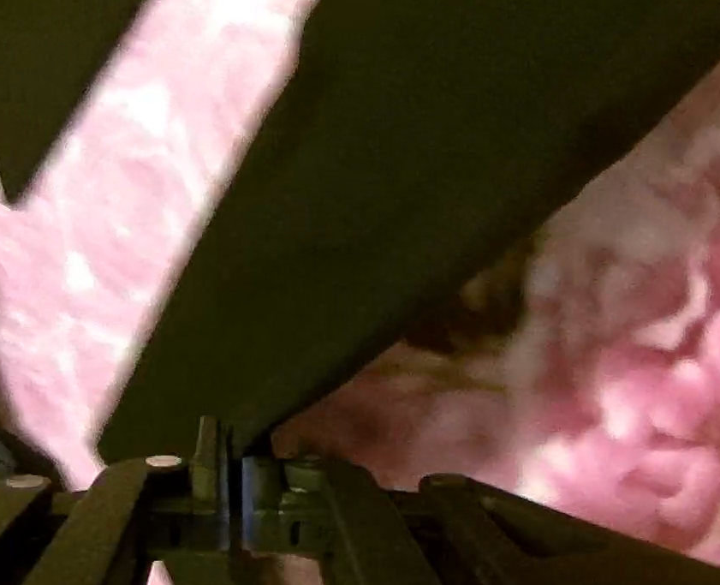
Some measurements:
the surface at [218, 145] z-depth = 28.6 cm
the surface at [594, 191] z-depth = 20.0 cm
the surface at [229, 188] range from camera = 27.9 cm
camera range to the surface at [644, 500] = 19.2 cm
